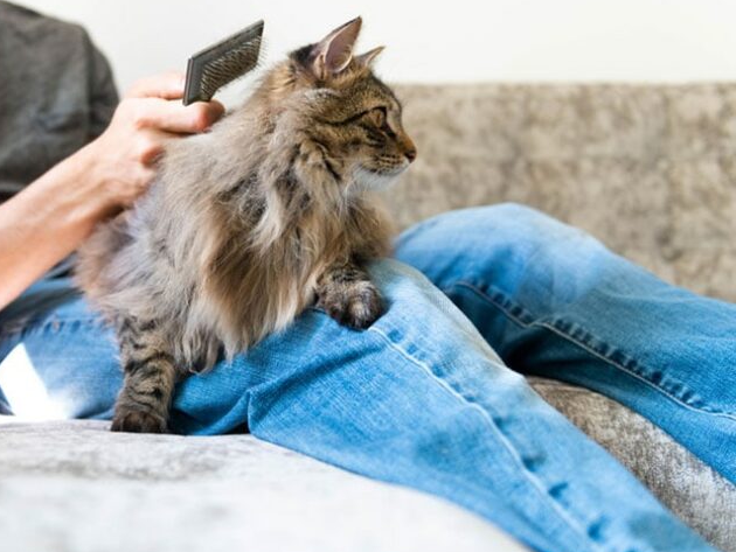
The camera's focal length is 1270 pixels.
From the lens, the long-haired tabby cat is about 1126 mm away.
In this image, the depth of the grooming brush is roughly 1107 mm.
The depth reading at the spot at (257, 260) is 1128 mm.
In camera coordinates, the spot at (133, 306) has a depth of 1162 mm.
